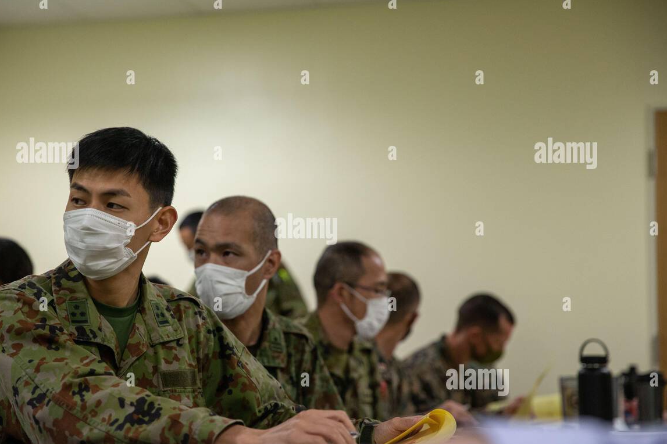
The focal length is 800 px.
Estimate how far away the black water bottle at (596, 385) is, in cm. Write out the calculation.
Opposite edges: (594, 338), (597, 420)
Actual size ≈ 22.3 cm
Size in the image = √((597 - 594)² + (420 - 338)²) = 82 px
Depth = focal length × actual size / size in the image = 800 × 22.3 / 82 = 217.6 cm
